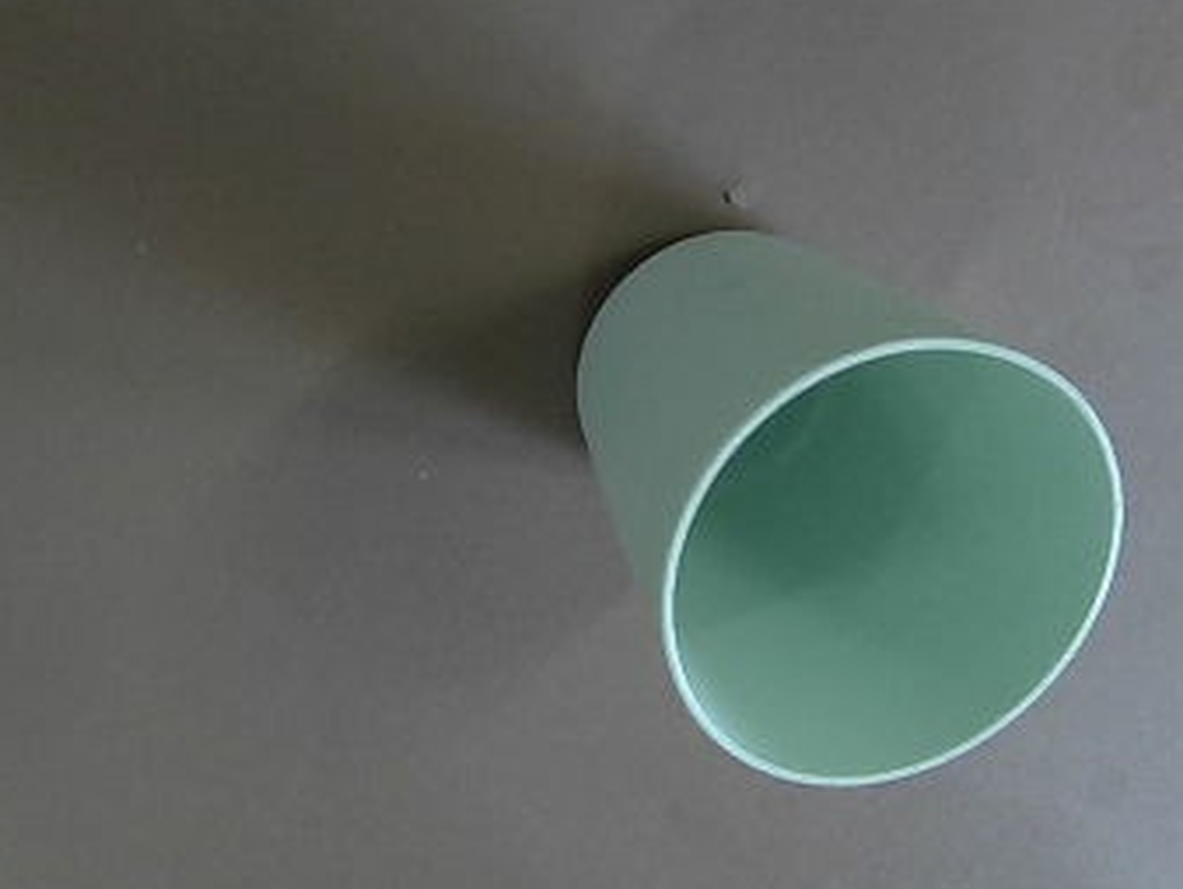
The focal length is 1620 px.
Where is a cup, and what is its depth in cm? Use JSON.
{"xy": [862, 498], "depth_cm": 30.7}
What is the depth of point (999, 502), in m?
0.277
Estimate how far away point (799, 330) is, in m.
0.239
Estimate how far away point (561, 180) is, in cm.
29.0
